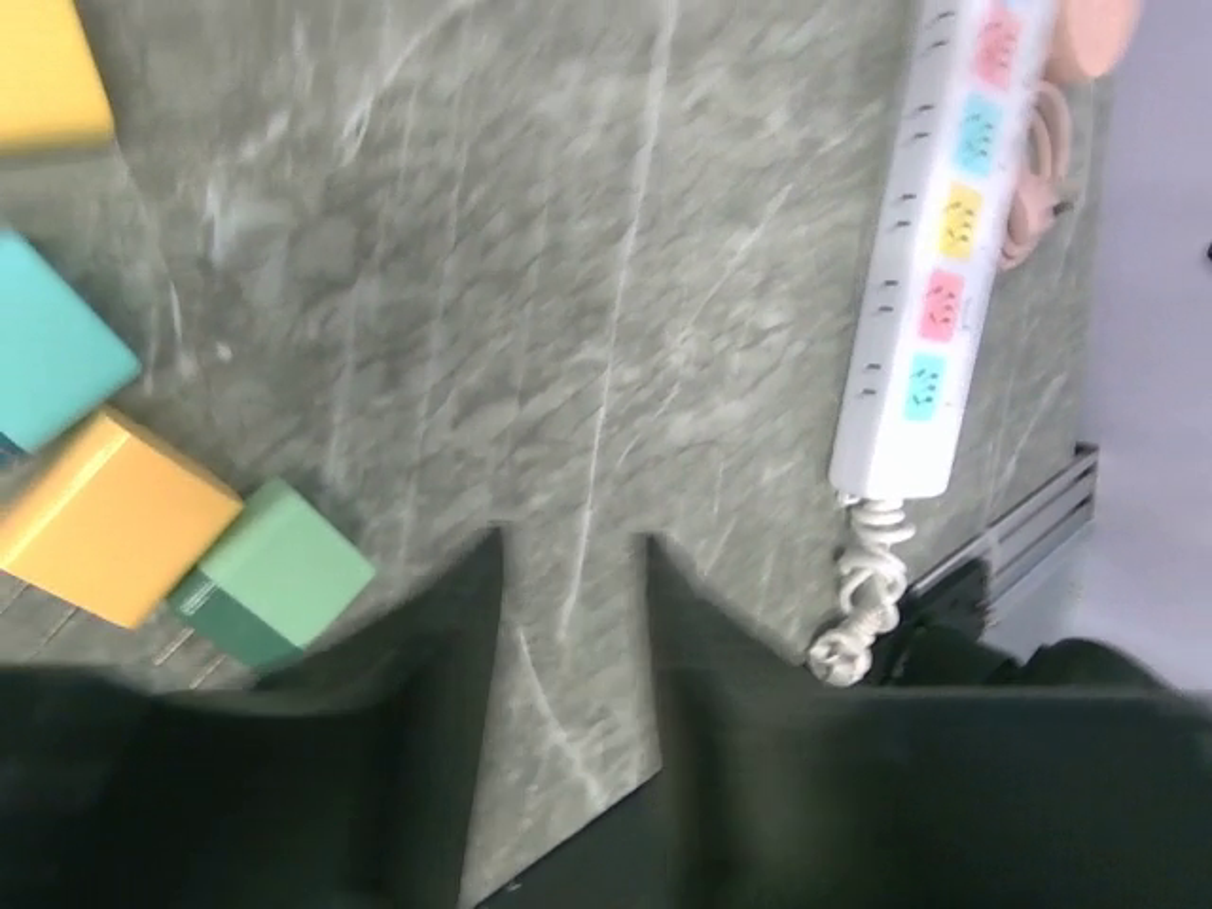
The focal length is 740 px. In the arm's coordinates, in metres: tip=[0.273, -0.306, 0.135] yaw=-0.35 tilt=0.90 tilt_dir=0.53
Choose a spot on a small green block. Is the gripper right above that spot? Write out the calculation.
Small green block: at (285, 569)
Where the gripper would land: (356, 445)
Offset right in the picture: about -0.031 m
Offset up in the picture: about -0.027 m
Picture right, in the arm's axes = (cos(yaw), sin(yaw)) = (cos(-0.35), sin(-0.35)) = (0.939, -0.343)
Picture up, in the arm's axes = (-sin(yaw), cos(yaw)) = (0.343, 0.939)
Move = offset right * picture right + offset up * picture up = -0.031 * (0.939, -0.343) + (-0.027) * (0.343, 0.939) = (-0.038, -0.015) m
Goal = tip + move = (0.273, -0.306) + (-0.038, -0.015) = (0.235, -0.321) m
Length of the move = sqrt((-0.038)^2 + (-0.015)^2) = 0.041 m
Lined up (within 0.02 m)? 0.041 >= 0.02, so no
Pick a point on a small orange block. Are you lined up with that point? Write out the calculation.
Small orange block: at (114, 521)
Where the gripper would land: (356, 445)
Offset right in the picture: about -0.070 m
Offset up in the picture: about -0.006 m
Picture right, in the arm's axes = (cos(yaw), sin(yaw)) = (cos(-0.35), sin(-0.35)) = (0.939, -0.343)
Picture up, in the arm's axes = (-sin(yaw), cos(yaw)) = (0.343, 0.939)
Move = offset right * picture right + offset up * picture up = -0.070 * (0.939, -0.343) + (-0.006) * (0.343, 0.939) = (-0.068, 0.018) m
Goal = tip + move = (0.273, -0.306) + (-0.068, 0.018) = (0.205, -0.288) m
Length of the move = sqrt((-0.068)^2 + 0.018^2) = 0.070 m
Lined up (within 0.02 m)? 0.070 >= 0.02, so no
